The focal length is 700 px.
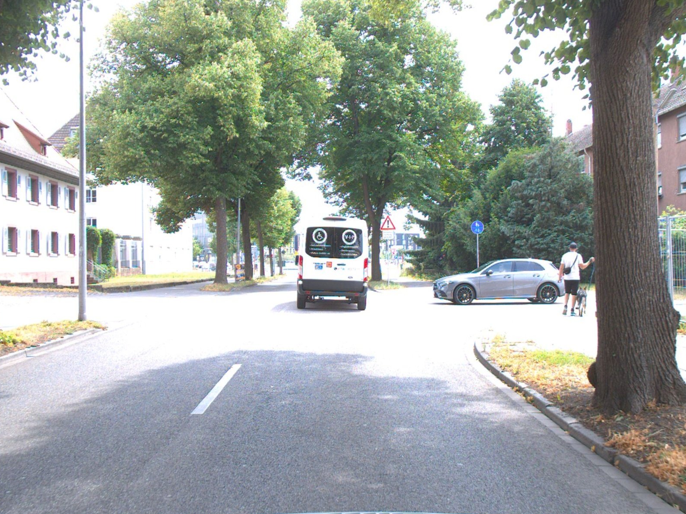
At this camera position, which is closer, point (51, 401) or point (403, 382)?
point (51, 401)

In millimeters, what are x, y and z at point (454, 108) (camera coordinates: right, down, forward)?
(6630, -8403, 41475)

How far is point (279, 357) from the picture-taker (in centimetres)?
1048

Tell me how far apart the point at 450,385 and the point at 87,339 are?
792 cm

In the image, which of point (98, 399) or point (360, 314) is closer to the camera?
point (98, 399)

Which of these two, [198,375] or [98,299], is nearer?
[198,375]

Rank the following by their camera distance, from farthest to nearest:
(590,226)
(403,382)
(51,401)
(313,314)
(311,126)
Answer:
(311,126) > (590,226) > (313,314) > (403,382) > (51,401)

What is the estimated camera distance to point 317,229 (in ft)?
61.9

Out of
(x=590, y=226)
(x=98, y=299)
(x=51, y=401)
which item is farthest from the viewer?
(x=590, y=226)

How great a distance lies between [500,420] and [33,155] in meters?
42.8

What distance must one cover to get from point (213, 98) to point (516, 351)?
21.8m

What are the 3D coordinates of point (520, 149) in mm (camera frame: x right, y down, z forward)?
(9868, -5706, 38777)

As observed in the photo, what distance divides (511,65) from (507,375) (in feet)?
12.5

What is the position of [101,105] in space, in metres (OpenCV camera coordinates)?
(-10.53, -6.30, 30.38)

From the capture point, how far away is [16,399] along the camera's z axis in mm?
7586

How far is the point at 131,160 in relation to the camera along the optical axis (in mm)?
28699

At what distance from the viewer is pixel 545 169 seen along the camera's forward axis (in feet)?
112

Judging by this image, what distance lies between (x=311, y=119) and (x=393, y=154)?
7448 millimetres

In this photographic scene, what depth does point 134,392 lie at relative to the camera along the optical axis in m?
7.86

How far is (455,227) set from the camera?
121 feet

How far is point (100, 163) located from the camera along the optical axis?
118 ft

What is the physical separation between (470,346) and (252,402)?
5.52m

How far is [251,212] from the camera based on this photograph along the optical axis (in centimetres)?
4833
